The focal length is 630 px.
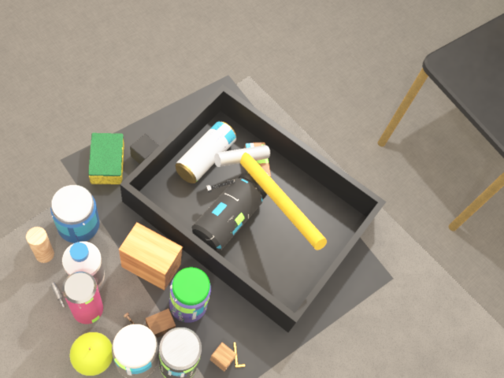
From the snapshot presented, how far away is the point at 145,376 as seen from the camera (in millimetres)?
1050

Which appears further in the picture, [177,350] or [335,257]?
[335,257]

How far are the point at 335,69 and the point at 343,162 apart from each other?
0.397m

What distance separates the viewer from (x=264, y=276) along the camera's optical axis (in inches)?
46.15

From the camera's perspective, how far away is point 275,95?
7.413 ft

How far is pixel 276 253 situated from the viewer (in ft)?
3.923

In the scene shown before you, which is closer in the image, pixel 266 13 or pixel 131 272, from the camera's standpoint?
pixel 131 272

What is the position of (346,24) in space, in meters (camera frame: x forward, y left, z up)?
(2.457, -0.369, 0.646)

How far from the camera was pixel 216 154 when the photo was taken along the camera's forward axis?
1183mm

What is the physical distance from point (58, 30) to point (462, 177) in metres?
1.535

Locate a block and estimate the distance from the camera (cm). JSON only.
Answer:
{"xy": [161, 323], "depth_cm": 107.9}

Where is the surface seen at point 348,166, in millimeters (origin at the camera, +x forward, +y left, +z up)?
(2167, -333, 78)

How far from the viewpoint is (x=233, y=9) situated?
2.416 meters

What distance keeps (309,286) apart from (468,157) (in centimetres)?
130.2

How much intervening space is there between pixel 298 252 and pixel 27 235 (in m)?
0.490

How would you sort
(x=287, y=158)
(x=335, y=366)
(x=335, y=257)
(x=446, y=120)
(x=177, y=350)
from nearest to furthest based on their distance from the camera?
(x=177, y=350)
(x=335, y=366)
(x=335, y=257)
(x=287, y=158)
(x=446, y=120)

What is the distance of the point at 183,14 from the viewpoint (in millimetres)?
2371

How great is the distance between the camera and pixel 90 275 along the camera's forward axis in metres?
0.998
